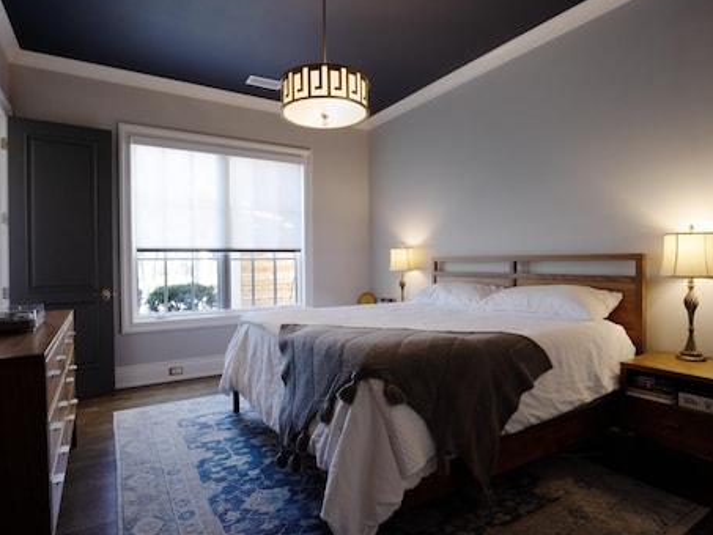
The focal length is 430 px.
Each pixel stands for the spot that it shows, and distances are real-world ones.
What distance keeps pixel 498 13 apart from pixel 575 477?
116 inches

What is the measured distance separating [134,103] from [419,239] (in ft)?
9.88

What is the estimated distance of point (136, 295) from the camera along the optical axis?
394cm

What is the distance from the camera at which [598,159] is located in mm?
2974

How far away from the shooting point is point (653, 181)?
8.81ft

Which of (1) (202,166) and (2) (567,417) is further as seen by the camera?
(1) (202,166)

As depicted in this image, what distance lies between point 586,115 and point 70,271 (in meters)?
4.14

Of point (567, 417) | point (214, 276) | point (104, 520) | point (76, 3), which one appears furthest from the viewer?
point (214, 276)

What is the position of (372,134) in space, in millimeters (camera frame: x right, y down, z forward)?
(186, -1611, 5239)

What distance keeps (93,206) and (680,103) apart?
169 inches

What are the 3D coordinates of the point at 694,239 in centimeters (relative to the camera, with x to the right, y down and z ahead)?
(179, -15, 231)

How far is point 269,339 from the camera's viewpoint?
8.24 ft

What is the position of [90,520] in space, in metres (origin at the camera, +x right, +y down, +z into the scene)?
(-1.20, 1.14, 1.93)

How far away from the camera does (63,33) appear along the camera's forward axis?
3168 mm

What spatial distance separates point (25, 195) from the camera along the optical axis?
131 inches

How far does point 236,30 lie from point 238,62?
0.49 m

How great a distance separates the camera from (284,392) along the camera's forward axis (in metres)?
2.19

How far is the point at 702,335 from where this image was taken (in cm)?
247

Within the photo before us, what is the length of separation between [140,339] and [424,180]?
10.3 ft

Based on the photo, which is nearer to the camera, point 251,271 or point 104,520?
point 104,520

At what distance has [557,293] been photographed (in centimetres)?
279

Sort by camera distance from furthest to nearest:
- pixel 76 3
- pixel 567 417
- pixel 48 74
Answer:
pixel 48 74, pixel 76 3, pixel 567 417

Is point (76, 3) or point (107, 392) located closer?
point (76, 3)
